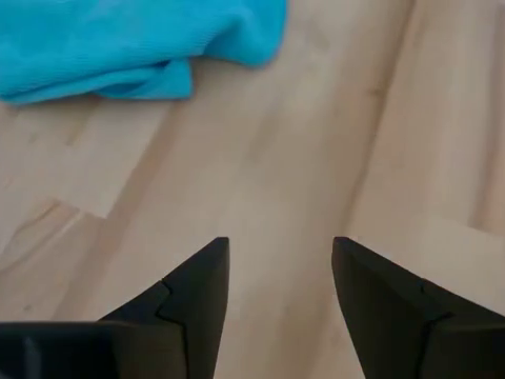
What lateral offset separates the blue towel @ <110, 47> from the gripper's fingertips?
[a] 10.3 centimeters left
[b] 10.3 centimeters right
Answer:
[a] 10.3 centimeters left
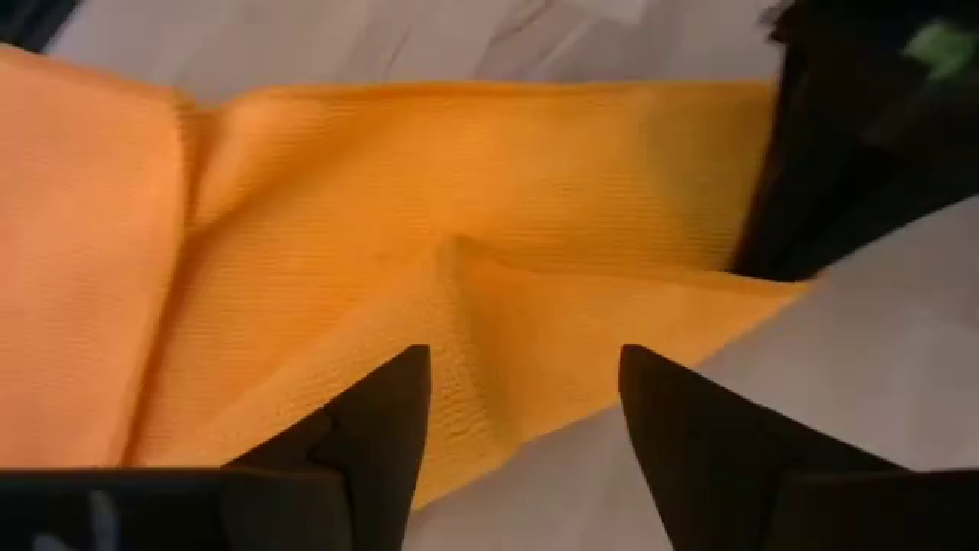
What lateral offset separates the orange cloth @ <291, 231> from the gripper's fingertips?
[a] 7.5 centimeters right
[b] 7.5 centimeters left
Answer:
[b] 7.5 centimeters left
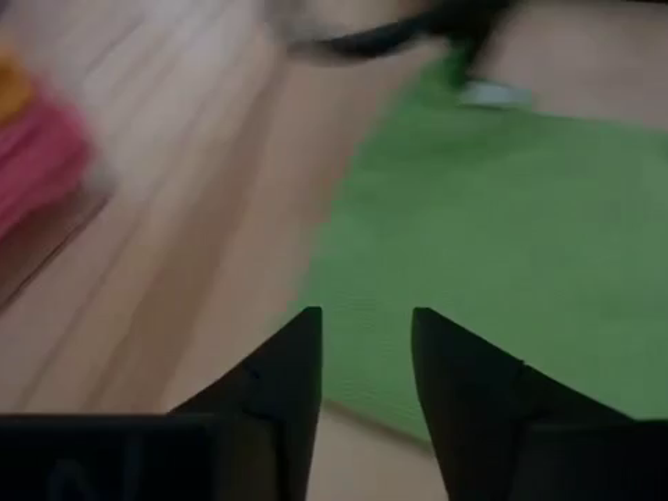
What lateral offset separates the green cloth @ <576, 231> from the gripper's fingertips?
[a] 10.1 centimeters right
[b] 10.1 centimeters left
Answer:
[a] 10.1 centimeters right
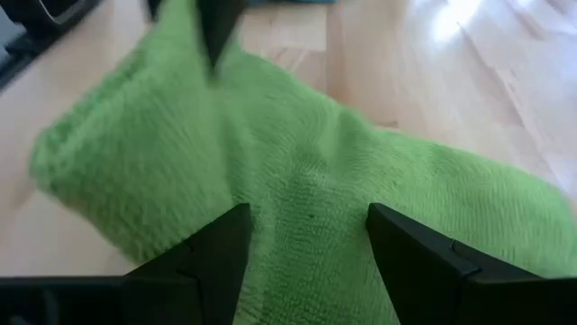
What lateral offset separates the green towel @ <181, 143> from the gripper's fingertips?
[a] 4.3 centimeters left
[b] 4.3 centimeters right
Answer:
[a] 4.3 centimeters left
